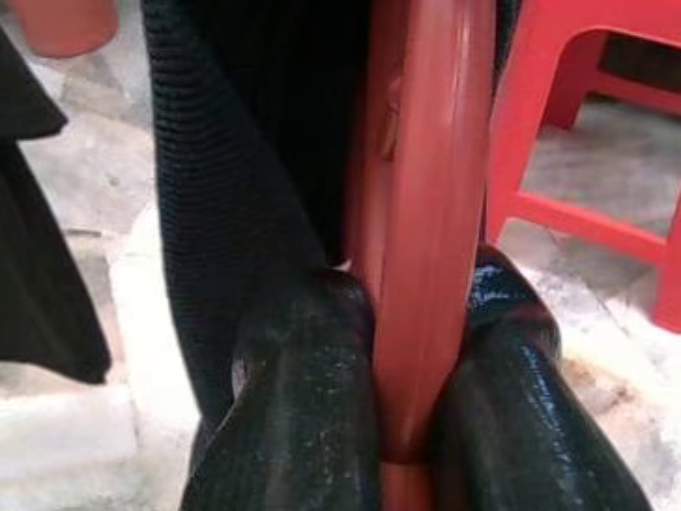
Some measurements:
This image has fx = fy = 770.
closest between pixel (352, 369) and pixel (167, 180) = pixel (352, 369)
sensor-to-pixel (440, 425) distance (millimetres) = 71
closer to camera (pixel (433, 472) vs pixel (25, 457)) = pixel (433, 472)
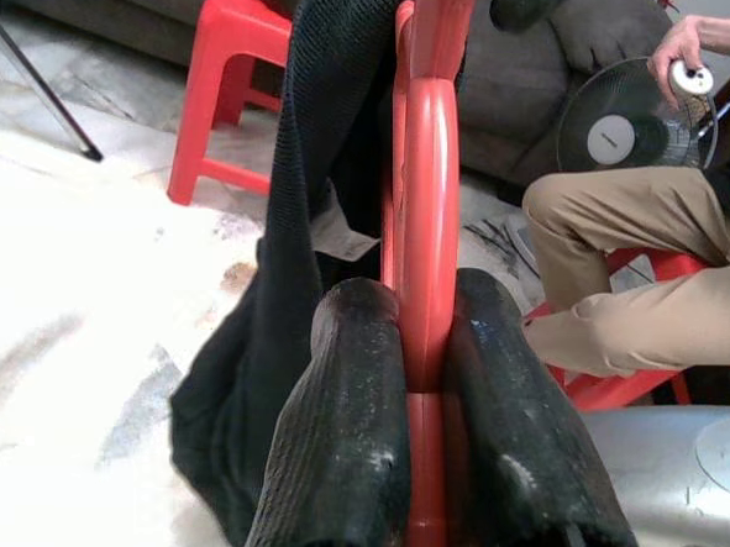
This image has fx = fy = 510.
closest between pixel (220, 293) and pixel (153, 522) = pixel (153, 522)
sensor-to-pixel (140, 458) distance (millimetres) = 781
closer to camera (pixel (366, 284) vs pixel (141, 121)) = pixel (366, 284)
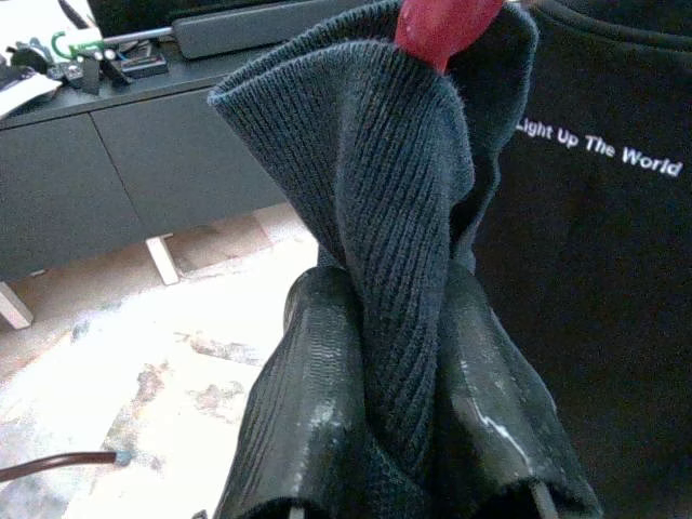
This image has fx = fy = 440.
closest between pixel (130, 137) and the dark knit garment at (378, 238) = dark knit garment at (378, 238)
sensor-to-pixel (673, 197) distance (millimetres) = 265
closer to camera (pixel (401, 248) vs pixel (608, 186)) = pixel (401, 248)
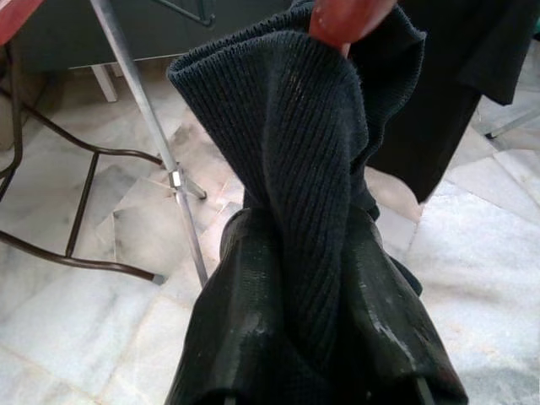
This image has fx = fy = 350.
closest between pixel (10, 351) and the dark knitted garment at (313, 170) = dark knitted garment at (313, 170)
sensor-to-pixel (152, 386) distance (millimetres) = 752
